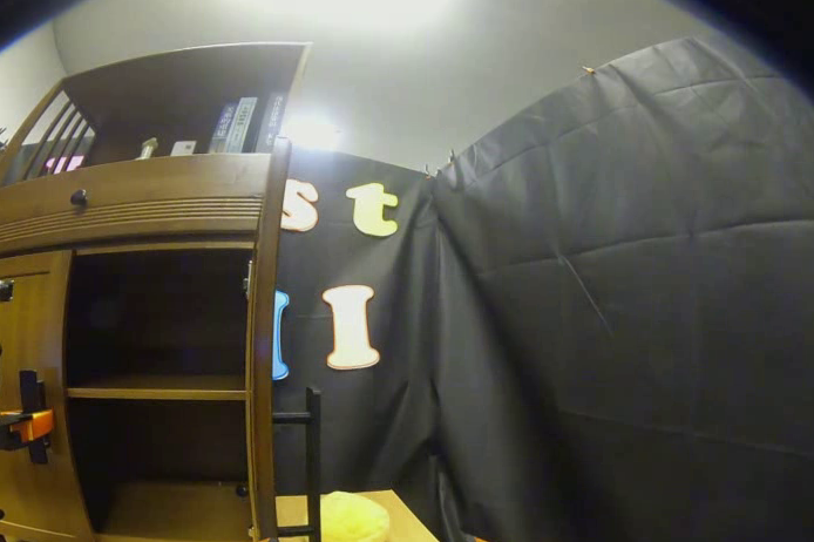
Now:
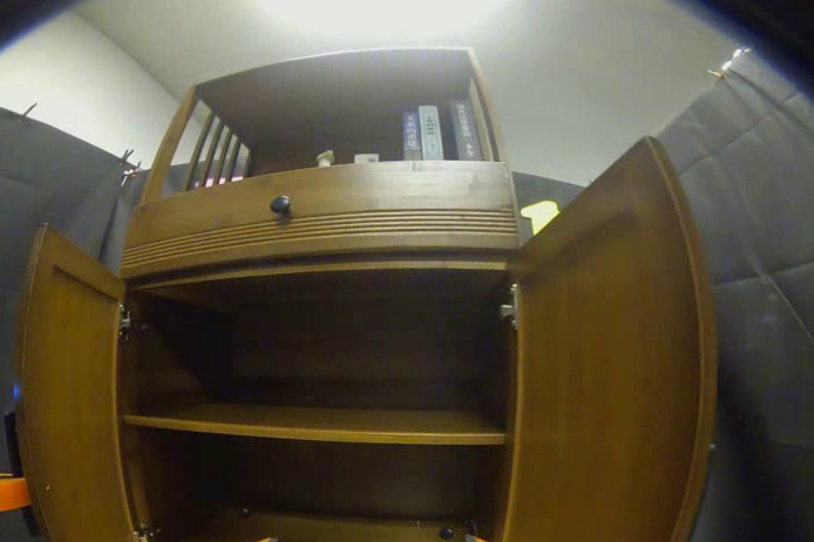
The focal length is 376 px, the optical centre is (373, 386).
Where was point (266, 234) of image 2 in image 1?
[66, 221]
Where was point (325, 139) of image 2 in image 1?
[162, 123]
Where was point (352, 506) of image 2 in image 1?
[159, 471]
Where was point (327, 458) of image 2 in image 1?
[134, 425]
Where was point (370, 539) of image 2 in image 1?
[170, 498]
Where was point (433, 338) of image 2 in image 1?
[222, 311]
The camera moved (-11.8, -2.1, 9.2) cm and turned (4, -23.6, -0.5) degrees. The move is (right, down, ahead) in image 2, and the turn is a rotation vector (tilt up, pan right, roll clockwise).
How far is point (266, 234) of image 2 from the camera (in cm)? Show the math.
In image 1: (66, 221)
Lens distortion: too large to triangulate
Estimated depth: about 43.0 cm
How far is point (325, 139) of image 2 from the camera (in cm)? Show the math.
In image 1: (162, 123)
Lens distortion: too large to triangulate
Estimated depth: about 78.3 cm
